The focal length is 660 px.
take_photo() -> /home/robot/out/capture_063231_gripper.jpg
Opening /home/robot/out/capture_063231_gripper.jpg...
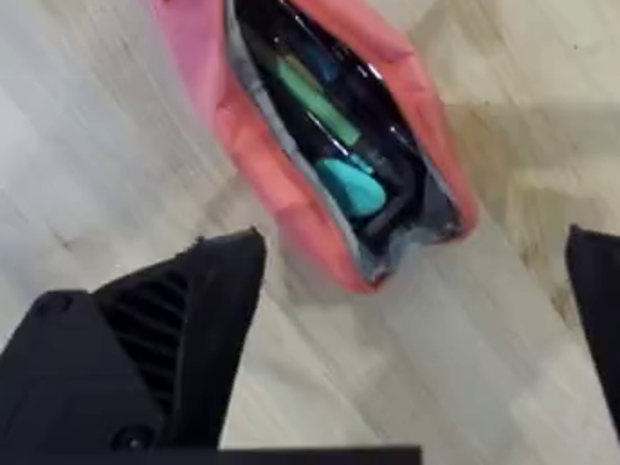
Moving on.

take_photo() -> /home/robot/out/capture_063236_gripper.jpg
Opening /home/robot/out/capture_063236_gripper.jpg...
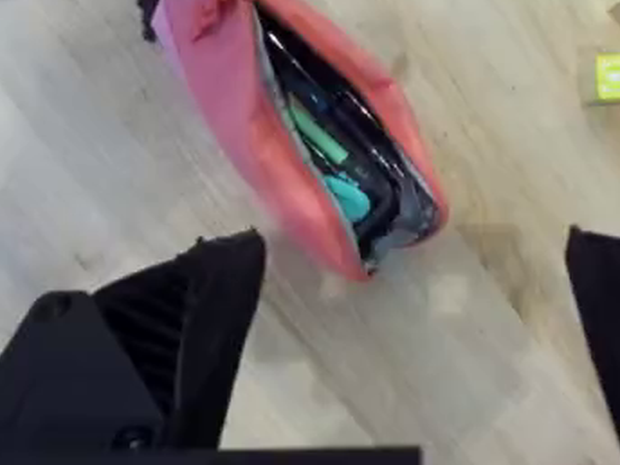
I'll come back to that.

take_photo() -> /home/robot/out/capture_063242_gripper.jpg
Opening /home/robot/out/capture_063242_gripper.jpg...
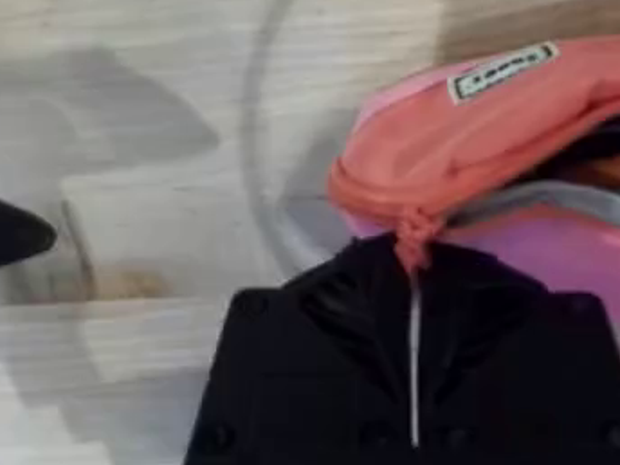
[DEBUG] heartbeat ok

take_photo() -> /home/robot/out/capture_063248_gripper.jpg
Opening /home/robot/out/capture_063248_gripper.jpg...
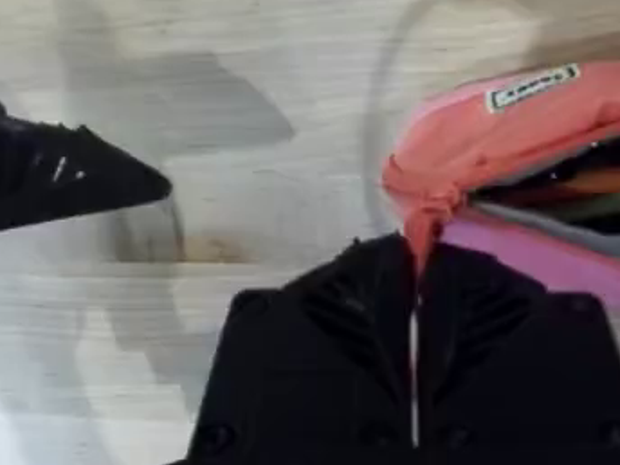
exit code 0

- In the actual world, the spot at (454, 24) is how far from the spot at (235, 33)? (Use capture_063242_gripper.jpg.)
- 8.5 cm.
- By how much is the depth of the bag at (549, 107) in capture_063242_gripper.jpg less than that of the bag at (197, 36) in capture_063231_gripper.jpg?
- 12.1 cm.
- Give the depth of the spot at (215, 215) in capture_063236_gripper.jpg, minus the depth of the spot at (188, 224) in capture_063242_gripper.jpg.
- 17.2 cm.
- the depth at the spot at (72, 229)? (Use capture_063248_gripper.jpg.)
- 37.4 cm.
